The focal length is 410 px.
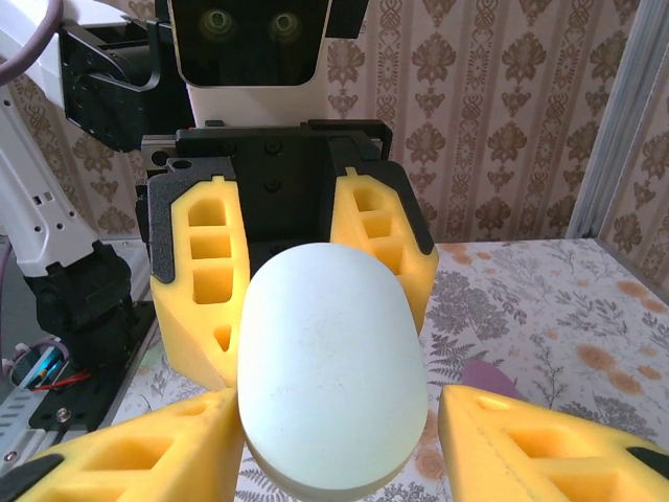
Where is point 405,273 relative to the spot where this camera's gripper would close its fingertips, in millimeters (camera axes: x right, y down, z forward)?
(19, -29, 29)

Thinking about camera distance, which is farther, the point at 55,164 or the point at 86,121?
the point at 55,164

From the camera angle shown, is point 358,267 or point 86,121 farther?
point 86,121

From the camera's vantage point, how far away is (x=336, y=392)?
0.261ft

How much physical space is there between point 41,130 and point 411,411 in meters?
0.804

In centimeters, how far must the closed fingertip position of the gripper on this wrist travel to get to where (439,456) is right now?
34.4

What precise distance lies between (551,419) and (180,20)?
0.492 feet

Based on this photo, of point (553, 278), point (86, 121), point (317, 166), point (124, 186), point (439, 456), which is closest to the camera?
point (317, 166)

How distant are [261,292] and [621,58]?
78.5cm

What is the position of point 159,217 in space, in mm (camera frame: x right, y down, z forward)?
(-50, -9, 113)

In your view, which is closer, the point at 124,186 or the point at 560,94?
the point at 560,94

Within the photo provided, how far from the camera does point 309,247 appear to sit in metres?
0.105

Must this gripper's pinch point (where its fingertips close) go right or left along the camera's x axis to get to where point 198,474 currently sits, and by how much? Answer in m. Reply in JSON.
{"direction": "left", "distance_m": 0.024}

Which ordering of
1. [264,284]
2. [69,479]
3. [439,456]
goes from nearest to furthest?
[69,479] → [264,284] → [439,456]

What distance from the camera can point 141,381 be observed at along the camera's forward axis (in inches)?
18.39

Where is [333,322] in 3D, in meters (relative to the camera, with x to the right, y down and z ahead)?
(-0.001, 0.016, 0.090)

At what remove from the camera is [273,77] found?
0.154 metres

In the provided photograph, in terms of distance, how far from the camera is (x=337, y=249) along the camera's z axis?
0.105m

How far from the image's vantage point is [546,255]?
67.7cm

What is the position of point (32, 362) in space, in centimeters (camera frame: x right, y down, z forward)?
(-37.7, 13.8, 49.9)

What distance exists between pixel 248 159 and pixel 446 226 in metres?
0.679

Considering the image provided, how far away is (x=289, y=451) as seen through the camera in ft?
0.245

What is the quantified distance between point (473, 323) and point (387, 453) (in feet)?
1.637

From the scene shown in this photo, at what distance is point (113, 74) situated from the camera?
203mm

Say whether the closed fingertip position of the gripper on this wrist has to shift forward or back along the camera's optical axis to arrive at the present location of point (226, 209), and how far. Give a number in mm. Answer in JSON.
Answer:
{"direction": "forward", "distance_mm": 26}

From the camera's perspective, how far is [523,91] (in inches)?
26.08

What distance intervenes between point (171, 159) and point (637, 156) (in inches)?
30.60
